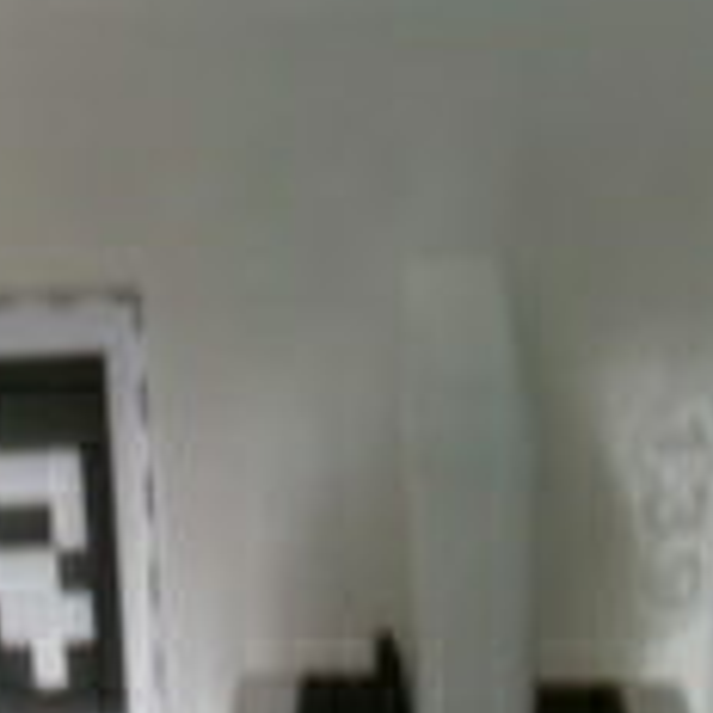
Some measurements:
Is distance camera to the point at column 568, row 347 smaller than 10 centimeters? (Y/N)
Y
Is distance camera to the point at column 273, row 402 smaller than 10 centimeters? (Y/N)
Y
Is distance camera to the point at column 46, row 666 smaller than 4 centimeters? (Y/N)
N
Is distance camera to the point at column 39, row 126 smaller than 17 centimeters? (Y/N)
Y
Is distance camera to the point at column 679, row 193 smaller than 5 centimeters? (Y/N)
N
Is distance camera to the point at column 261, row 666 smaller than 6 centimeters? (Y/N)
N
